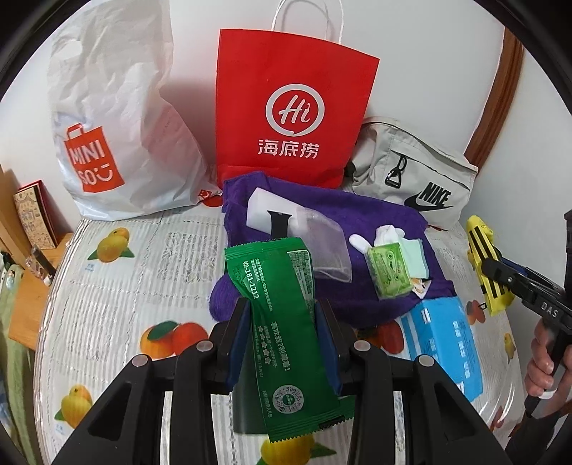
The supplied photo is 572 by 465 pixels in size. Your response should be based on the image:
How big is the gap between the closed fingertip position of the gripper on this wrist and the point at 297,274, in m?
0.021

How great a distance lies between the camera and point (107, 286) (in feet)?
0.725

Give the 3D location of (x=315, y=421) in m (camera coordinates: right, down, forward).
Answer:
(0.017, 0.086, 0.084)

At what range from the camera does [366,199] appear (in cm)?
37.0

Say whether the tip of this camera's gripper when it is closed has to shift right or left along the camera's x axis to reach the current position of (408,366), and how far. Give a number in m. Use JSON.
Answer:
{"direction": "right", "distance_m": 0.050}

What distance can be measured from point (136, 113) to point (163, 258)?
0.620ft

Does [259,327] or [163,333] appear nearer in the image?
[259,327]

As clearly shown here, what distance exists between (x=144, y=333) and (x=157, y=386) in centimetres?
18.4

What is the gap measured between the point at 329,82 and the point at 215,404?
0.416 metres

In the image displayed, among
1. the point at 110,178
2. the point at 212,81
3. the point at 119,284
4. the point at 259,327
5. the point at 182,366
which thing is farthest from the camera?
the point at 212,81

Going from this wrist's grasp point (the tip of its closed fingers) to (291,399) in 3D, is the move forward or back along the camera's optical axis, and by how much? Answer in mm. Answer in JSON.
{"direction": "back", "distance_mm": 39}

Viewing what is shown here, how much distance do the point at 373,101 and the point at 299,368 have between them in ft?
1.631

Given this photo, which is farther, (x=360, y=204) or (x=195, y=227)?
(x=360, y=204)

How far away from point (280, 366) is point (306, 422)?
34 mm

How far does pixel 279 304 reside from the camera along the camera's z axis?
0.122 m

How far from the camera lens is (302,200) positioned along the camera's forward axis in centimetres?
35.5

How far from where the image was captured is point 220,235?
12.02 inches

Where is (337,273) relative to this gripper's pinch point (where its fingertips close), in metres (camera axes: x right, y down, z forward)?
(0.069, -0.004, 0.137)

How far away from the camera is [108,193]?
8.75 inches

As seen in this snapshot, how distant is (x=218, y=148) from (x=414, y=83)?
45.5 cm

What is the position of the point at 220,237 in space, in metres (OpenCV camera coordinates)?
(-0.089, -0.016, 0.304)

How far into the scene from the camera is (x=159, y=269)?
0.255 m

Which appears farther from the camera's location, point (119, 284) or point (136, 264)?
point (136, 264)

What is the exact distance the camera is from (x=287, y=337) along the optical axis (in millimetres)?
111

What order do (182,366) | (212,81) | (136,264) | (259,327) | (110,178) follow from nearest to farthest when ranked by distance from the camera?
(182,366)
(259,327)
(110,178)
(136,264)
(212,81)

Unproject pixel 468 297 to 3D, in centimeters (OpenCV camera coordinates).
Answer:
(36.7, 9.7, 31.0)

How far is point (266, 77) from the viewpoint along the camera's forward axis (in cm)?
22.4
